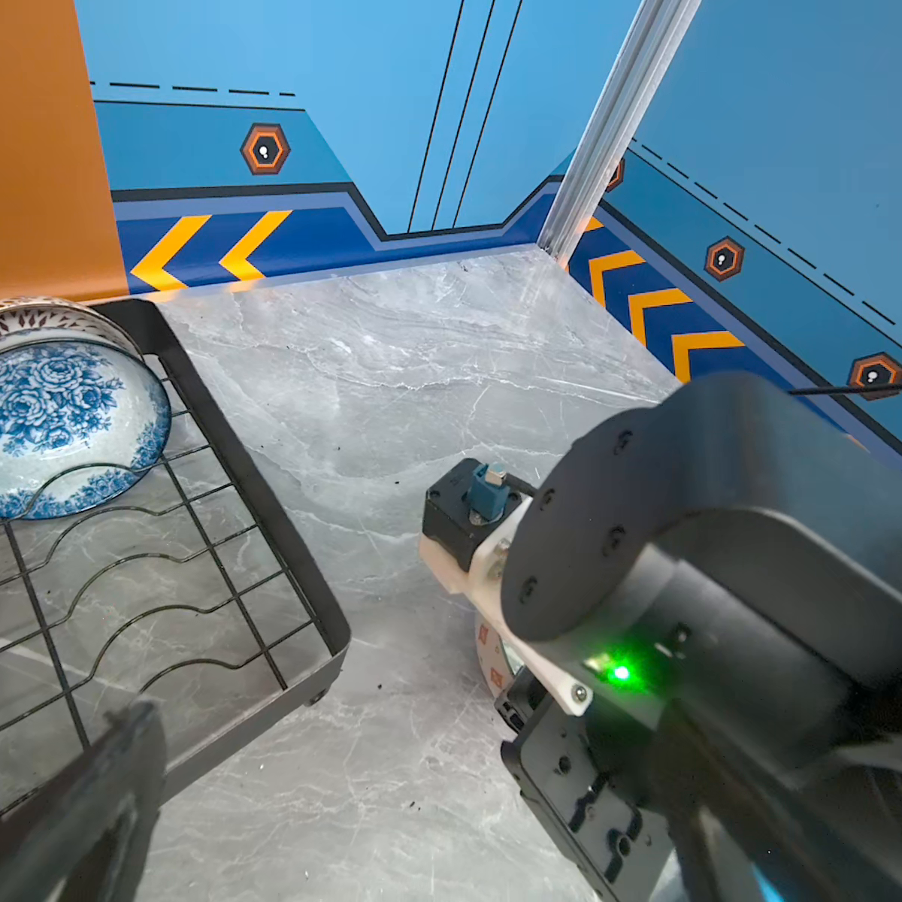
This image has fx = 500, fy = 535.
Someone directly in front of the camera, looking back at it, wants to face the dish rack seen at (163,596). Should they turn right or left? Right.
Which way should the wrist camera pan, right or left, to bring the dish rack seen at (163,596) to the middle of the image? Left.
